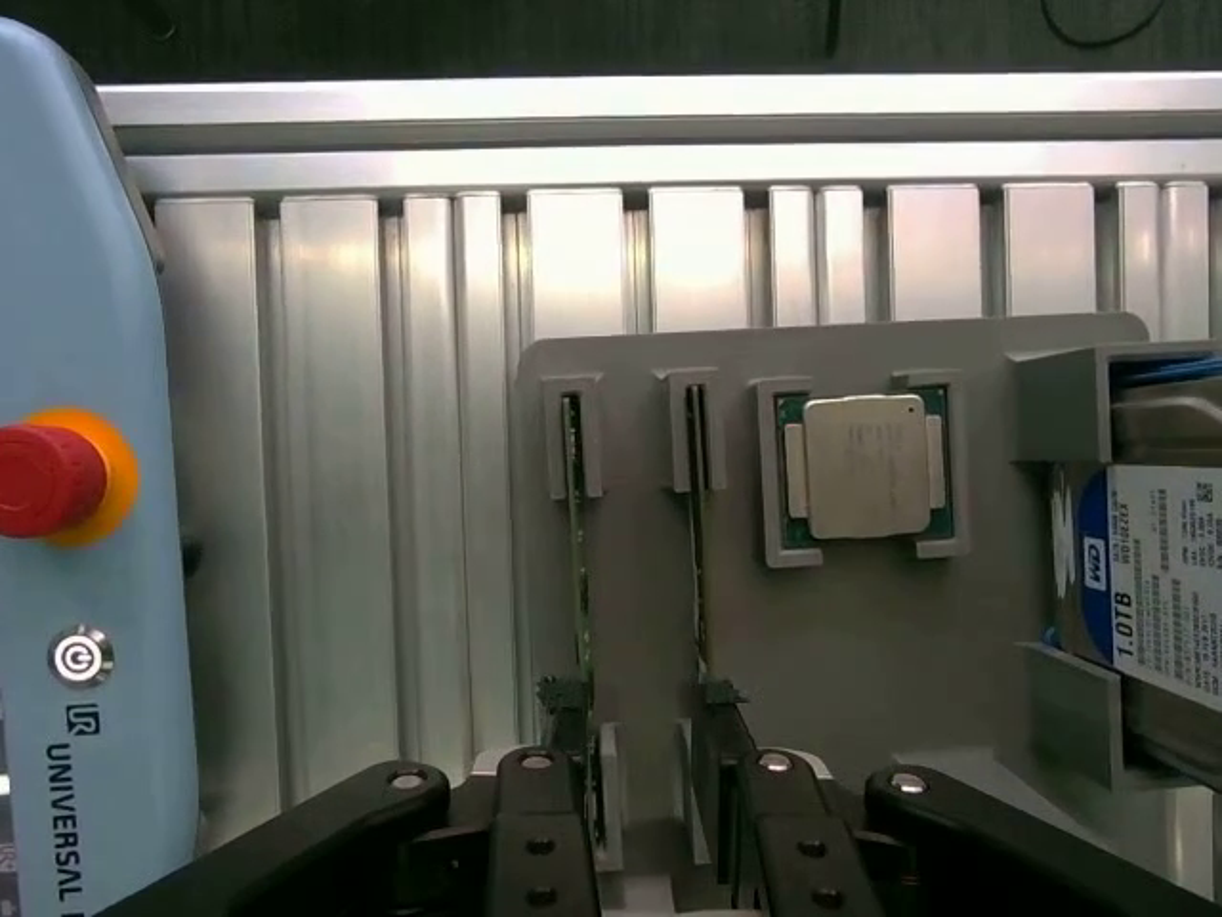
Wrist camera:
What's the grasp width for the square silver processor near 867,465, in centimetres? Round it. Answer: about 4 cm
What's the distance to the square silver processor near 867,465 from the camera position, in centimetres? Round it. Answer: about 23 cm
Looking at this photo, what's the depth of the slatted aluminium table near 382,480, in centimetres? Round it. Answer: about 25 cm
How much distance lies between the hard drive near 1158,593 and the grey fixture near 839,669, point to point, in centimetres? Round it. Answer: about 9 cm
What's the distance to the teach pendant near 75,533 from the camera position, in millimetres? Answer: about 202 mm
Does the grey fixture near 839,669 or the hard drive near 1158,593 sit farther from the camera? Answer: the grey fixture
